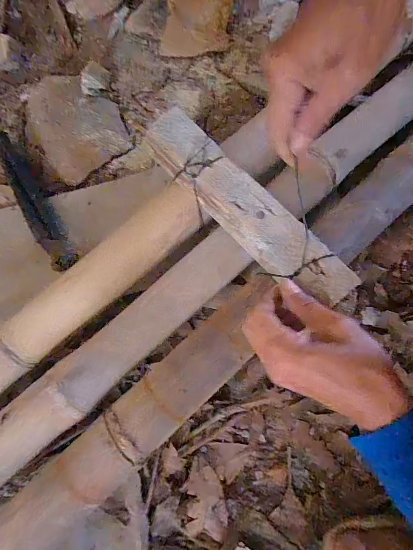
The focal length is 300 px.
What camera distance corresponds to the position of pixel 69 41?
0.574 meters

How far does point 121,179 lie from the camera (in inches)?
19.02

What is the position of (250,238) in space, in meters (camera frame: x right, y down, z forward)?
(0.044, -0.037, 0.308)

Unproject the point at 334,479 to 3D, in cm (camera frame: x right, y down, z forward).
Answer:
(17.6, 28.2, 41.8)

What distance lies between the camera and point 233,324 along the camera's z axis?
32.5 centimetres

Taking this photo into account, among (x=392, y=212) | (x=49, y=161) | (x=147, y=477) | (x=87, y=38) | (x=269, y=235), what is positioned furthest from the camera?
(x=87, y=38)

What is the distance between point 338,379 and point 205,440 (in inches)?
10.60

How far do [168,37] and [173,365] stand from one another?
53.8 cm

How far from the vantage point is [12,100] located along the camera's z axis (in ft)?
1.836

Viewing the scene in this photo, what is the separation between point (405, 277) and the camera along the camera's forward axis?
1.462ft

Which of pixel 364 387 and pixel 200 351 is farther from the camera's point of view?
pixel 200 351

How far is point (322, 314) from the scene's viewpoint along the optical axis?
0.250m

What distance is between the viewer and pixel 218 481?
0.413 meters

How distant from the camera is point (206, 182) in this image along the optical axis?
1.031 ft

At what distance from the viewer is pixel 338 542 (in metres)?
0.370

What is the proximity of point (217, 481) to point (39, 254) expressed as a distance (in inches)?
16.08

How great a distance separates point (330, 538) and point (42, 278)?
50.8 centimetres

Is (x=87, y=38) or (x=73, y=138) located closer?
(x=73, y=138)

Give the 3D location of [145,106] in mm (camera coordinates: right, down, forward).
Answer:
(-102, -284, 512)

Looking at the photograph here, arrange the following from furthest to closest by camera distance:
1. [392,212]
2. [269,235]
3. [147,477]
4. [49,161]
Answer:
[49,161]
[147,477]
[392,212]
[269,235]

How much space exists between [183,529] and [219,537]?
0.050m

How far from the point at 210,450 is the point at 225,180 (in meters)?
0.356

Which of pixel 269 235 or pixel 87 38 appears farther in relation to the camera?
pixel 87 38
